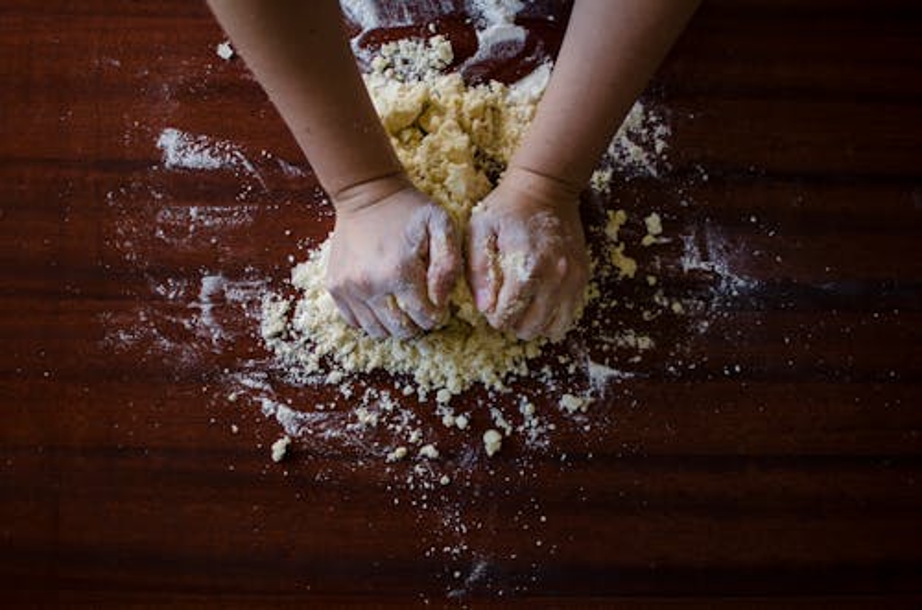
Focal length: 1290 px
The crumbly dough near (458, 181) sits 35.9 inches from the camera.
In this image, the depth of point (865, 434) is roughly 36.8 inches.
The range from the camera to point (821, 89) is 39.2 inches.
